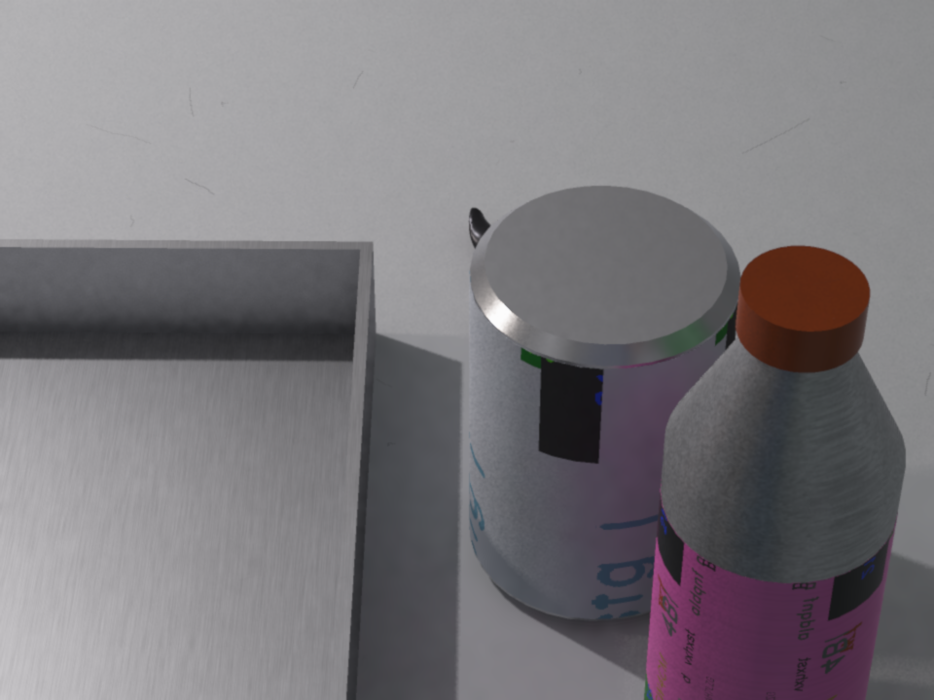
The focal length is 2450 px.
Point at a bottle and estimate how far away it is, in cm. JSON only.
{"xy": [777, 499], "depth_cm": 57.7}
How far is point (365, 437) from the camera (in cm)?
73.9
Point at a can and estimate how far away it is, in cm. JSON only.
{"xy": [586, 387], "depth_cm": 64.7}
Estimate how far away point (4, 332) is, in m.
0.803
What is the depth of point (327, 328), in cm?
80.1
